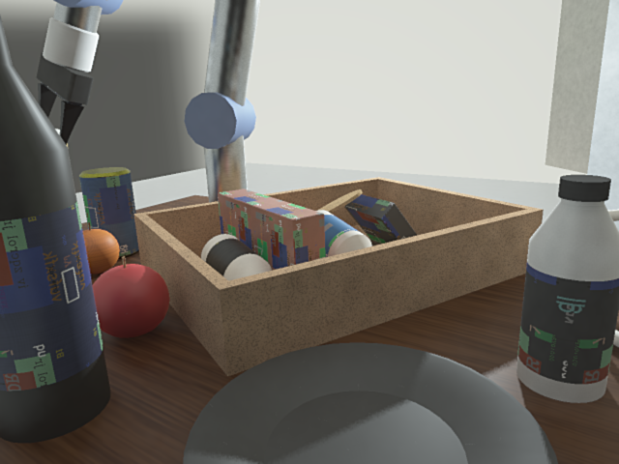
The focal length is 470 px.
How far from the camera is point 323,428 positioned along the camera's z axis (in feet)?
1.015

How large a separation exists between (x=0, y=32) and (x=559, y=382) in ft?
1.386

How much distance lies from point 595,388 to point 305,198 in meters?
0.468

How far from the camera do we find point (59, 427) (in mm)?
316

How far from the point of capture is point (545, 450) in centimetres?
26.6

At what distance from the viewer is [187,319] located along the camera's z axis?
0.461 m

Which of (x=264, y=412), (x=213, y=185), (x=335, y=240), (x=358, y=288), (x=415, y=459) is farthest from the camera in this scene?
(x=213, y=185)

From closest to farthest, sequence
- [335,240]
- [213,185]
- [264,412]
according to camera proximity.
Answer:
[264,412], [335,240], [213,185]

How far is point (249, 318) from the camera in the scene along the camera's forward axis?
377 millimetres

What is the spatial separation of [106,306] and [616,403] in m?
0.402

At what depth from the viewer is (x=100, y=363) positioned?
13.37 inches

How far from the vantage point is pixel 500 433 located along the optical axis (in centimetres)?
28.8

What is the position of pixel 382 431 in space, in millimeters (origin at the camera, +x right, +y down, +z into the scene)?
(47, 128, 305)

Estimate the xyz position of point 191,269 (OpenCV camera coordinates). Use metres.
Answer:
(-0.104, 0.033, 0.416)

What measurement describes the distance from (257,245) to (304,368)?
0.200 m

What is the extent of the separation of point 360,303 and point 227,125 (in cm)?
40.5

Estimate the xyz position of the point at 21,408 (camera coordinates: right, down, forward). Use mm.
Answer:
(-185, 113, 305)

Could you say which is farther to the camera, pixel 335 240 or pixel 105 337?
pixel 335 240

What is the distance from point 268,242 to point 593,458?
33.5 centimetres

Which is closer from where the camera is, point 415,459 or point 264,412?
point 415,459

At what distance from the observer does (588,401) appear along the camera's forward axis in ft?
1.089

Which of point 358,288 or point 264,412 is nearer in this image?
point 264,412

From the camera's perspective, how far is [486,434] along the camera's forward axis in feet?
0.953
